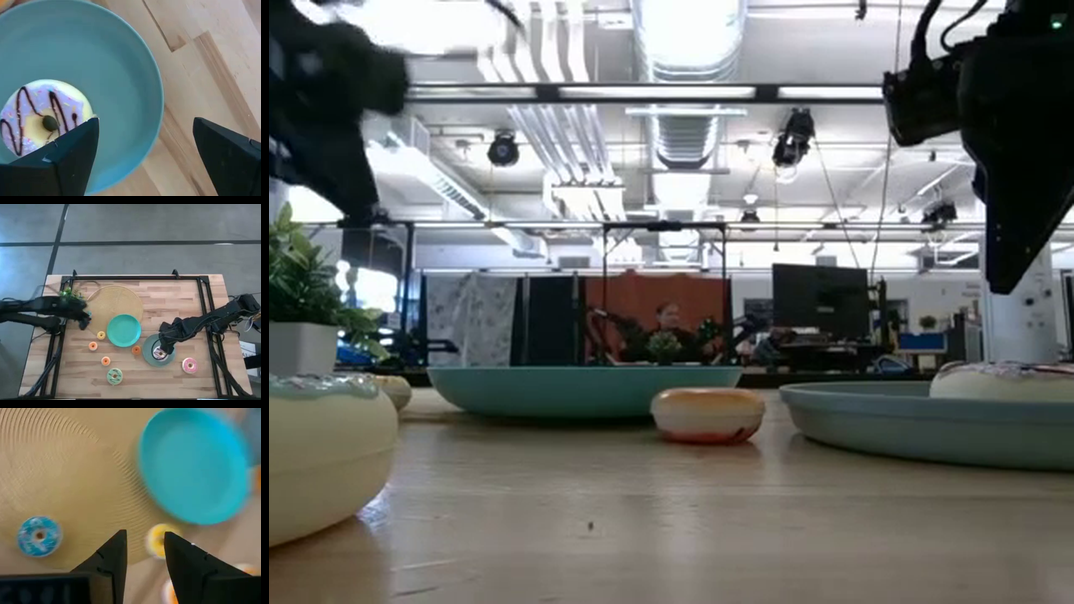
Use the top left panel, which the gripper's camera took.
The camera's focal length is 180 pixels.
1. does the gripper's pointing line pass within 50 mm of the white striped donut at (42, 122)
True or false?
False.
